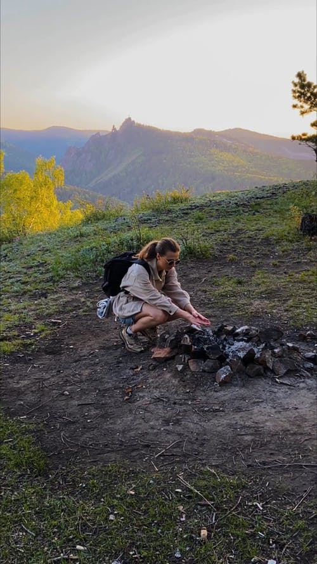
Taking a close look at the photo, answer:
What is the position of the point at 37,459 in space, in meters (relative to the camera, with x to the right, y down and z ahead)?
(-0.82, 1.20, 2.83)

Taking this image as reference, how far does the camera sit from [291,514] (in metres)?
2.28

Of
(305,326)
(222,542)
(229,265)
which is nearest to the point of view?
(222,542)

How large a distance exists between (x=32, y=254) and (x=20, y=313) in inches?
150

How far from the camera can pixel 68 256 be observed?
8.38 meters

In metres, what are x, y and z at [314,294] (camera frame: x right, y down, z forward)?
(2.04, 0.16, 5.48)

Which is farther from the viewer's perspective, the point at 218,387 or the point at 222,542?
the point at 218,387

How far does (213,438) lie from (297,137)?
11.4m

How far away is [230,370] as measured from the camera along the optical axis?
3.54m

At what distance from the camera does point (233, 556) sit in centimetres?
204

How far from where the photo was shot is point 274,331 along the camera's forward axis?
157 inches

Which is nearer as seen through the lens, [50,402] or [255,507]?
[255,507]

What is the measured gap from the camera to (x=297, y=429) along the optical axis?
299 cm

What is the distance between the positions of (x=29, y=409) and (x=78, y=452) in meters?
0.78

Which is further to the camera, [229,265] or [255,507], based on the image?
[229,265]

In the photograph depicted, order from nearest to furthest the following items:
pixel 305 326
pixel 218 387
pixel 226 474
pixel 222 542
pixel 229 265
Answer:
1. pixel 222 542
2. pixel 226 474
3. pixel 218 387
4. pixel 305 326
5. pixel 229 265

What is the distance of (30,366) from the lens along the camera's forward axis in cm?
425

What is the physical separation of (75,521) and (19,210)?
23.8 meters

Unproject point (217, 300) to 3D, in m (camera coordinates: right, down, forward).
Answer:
(0.78, 0.24, 5.56)

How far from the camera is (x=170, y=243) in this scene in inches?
149

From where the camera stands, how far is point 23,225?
45.7 feet

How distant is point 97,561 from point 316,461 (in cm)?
148

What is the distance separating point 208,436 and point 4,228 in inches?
474
